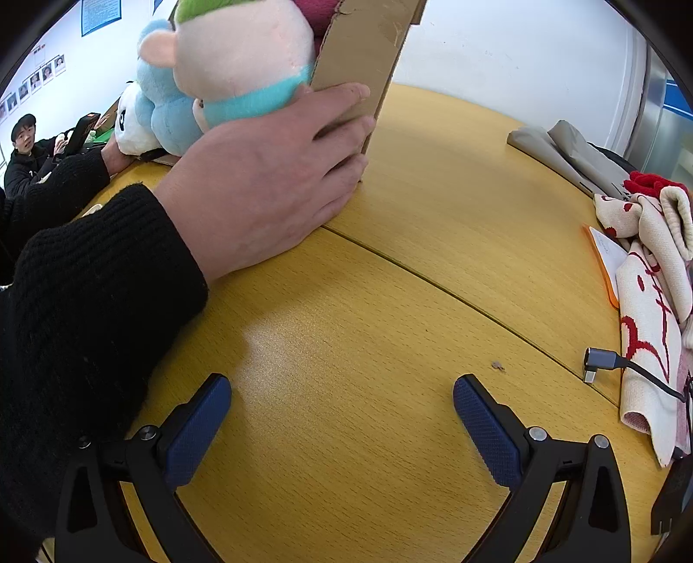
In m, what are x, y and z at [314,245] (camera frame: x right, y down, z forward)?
(-0.022, -0.039, 0.195)

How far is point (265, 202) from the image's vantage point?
5.04 inches

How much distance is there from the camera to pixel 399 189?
9.40 inches

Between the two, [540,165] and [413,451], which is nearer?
[413,451]

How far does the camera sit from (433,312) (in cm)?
16.0

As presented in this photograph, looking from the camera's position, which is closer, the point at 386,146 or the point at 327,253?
the point at 327,253

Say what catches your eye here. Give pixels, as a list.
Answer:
- red-and-cream cloth (650,298)
- grey USB cable plug (599,361)
- seated person (24,147)
- blue plush (162,108)
- grey bag (563,151)

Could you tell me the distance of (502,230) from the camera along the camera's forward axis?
20.8 centimetres

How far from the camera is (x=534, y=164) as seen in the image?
0.32 metres

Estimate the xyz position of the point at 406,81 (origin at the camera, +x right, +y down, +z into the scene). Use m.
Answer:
(0.210, -0.719, 0.645)

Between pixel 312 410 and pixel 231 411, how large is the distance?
0.04m

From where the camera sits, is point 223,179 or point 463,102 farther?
point 463,102

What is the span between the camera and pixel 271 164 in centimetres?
11.9

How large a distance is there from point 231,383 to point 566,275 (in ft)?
0.92

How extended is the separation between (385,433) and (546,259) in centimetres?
20.6

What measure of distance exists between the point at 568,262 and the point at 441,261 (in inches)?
5.82

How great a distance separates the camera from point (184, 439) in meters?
0.07

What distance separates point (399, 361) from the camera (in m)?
0.14
